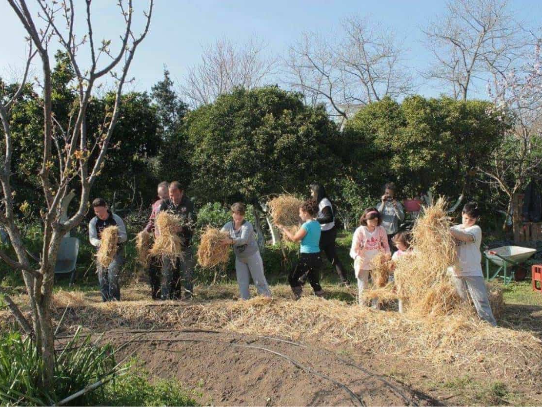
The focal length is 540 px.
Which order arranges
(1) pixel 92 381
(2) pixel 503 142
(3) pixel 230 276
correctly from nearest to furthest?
(1) pixel 92 381, (3) pixel 230 276, (2) pixel 503 142

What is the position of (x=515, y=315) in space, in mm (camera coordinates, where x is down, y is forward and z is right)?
(1459, 7032, 3191)

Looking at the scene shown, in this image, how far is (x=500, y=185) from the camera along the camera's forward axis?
13.9m

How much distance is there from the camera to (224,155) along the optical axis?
10.7 meters

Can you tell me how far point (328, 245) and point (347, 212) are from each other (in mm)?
7668

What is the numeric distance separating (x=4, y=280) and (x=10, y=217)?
21.7 ft

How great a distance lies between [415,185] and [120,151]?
20.9 feet

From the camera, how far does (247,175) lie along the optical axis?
10.6 metres

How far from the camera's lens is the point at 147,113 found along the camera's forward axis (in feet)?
38.9

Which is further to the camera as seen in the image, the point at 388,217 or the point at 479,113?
the point at 479,113

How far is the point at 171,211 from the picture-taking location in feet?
23.9

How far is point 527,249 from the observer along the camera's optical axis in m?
9.31

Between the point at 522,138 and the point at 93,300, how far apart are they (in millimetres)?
11174

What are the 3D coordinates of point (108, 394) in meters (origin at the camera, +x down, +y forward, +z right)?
(1.40, 3.91, -1.19)

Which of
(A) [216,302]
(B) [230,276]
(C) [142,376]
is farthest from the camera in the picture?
(B) [230,276]

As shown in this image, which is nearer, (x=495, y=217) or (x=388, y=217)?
(x=388, y=217)

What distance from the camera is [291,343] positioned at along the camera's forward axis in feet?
18.1

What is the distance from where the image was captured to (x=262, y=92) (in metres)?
11.2

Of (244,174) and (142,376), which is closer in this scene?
(142,376)

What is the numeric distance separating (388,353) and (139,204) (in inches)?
360

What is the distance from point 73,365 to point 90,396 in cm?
26

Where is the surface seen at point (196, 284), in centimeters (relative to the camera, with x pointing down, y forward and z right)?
(144, 956, -134)

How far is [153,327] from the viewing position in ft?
21.0
